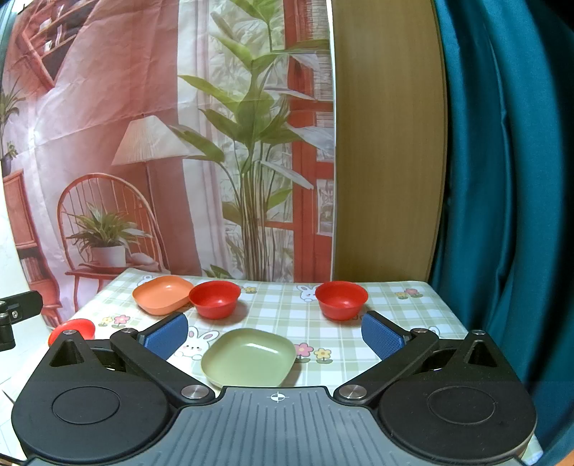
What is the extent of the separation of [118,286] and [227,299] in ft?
1.206

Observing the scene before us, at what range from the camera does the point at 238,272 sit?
2.666 ft

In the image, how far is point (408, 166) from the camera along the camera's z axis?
2.158ft

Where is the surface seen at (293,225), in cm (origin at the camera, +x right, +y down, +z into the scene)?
(5.0, -5.8, 72.8)

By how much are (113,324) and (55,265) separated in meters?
0.561

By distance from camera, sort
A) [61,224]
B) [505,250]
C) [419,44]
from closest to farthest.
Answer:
[505,250]
[419,44]
[61,224]

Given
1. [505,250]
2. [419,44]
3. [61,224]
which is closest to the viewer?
[505,250]

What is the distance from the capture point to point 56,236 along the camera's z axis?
0.743 meters

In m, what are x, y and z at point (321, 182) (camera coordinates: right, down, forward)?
(0.121, -0.166, 0.679)

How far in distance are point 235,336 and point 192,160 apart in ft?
1.510

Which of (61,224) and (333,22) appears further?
(61,224)

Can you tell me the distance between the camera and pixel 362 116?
62.8 cm

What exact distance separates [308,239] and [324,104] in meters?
0.367

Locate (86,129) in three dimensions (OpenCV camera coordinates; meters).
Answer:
(-0.566, -0.354, 0.604)

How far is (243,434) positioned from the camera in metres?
0.043

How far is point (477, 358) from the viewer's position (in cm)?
6.7

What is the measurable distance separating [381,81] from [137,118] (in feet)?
2.195

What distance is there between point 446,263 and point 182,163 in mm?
799

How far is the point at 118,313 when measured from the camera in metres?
0.568

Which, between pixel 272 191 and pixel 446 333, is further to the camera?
pixel 272 191

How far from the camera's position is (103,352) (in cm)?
7.3

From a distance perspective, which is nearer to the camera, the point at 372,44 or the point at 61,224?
the point at 372,44

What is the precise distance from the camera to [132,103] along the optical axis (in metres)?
0.588
